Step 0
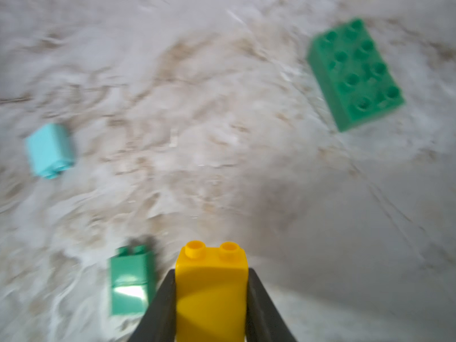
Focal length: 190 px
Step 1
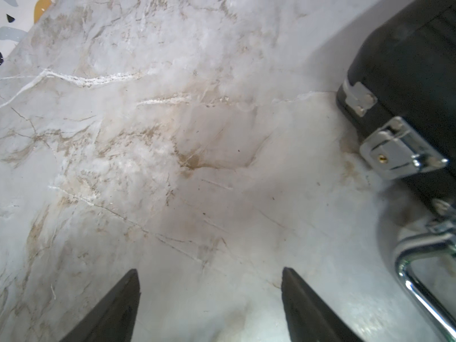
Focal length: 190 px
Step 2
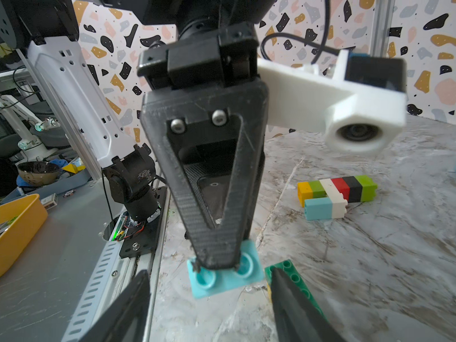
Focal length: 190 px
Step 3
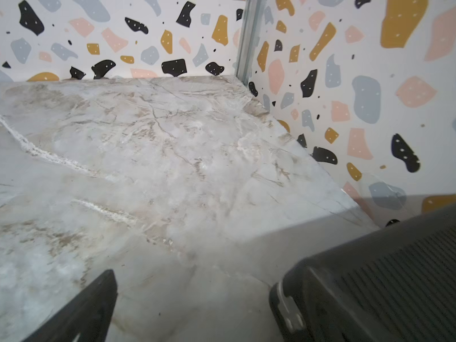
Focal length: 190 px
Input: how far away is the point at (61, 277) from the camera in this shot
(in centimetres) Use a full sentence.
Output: The distance between the lens and the point at (61, 277) is 13.3 centimetres.
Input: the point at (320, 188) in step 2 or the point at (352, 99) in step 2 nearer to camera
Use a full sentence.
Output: Comparing how far the point at (320, 188) in step 2 and the point at (352, 99) in step 2 are from the camera, the nearer is the point at (352, 99) in step 2.
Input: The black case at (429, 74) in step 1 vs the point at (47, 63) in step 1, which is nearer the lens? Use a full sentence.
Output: In the comparison between the black case at (429, 74) in step 1 and the point at (47, 63) in step 1, the closer to the camera is the black case at (429, 74) in step 1.
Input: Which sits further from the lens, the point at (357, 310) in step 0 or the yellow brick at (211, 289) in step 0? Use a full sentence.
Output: Of the yellow brick at (211, 289) in step 0 and the point at (357, 310) in step 0, the one farther from the camera is the point at (357, 310) in step 0.
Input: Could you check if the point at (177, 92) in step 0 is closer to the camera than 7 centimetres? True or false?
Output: false
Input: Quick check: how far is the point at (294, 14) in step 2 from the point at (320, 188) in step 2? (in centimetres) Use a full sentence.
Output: The straight-line distance between the point at (294, 14) in step 2 and the point at (320, 188) in step 2 is 52.7 centimetres.
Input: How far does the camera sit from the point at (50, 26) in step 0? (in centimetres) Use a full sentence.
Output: The range from the camera to the point at (50, 26) in step 0 is 20.5 centimetres.
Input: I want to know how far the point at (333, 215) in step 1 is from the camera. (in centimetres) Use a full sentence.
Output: The point at (333, 215) in step 1 appears at a camera distance of 14.4 centimetres.
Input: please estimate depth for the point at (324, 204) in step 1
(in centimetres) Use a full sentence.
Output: The point at (324, 204) in step 1 appears at a camera distance of 14.7 centimetres.
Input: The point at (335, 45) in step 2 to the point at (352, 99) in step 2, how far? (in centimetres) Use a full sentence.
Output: The distance separating the point at (335, 45) in step 2 and the point at (352, 99) in step 2 is roughly 70.5 centimetres.
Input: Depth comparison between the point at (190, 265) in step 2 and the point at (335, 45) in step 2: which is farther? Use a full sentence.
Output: Of the point at (190, 265) in step 2 and the point at (335, 45) in step 2, the one farther from the camera is the point at (335, 45) in step 2.
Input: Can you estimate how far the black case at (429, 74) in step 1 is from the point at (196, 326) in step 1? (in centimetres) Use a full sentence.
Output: Measured in 3D, the distance from the point at (196, 326) in step 1 to the black case at (429, 74) in step 1 is 20.2 centimetres.
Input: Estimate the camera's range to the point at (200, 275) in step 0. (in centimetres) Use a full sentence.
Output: The point at (200, 275) in step 0 lies at roughly 7.5 centimetres from the camera.
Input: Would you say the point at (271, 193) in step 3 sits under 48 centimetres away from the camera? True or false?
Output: true
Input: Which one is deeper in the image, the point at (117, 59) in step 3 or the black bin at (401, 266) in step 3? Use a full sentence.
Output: Given the black bin at (401, 266) in step 3 and the point at (117, 59) in step 3, the farther one from the lens is the point at (117, 59) in step 3.
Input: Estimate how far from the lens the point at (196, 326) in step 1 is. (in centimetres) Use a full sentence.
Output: The camera sees the point at (196, 326) in step 1 at a depth of 15.6 centimetres.
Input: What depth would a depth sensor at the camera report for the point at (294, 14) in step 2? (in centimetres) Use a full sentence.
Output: In camera coordinates, the point at (294, 14) in step 2 has a depth of 59.5 centimetres.
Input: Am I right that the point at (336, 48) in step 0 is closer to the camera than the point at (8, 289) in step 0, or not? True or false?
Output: true
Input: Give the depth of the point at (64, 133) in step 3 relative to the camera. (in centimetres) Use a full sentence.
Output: The point at (64, 133) in step 3 is at a depth of 23.5 centimetres.
